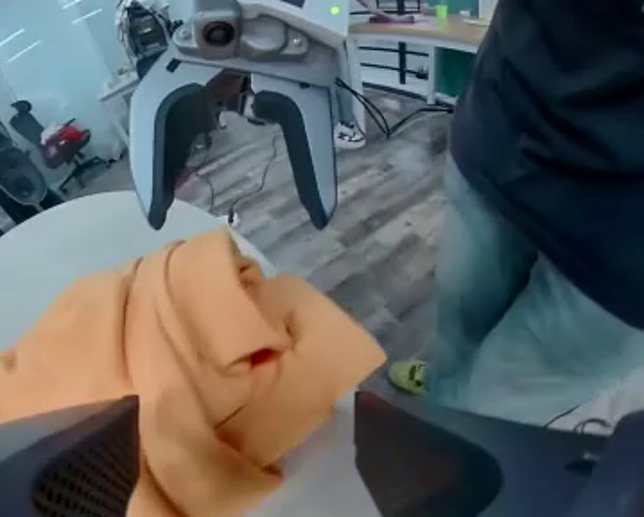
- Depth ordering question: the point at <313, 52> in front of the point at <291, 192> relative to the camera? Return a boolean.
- True
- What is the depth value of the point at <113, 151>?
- From the lens, the point at <113, 151> is about 7.6 feet away.
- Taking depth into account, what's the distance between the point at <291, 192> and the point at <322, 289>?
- The distance of the point at <291, 192> from the point at <322, 289> is about 2.2 feet.
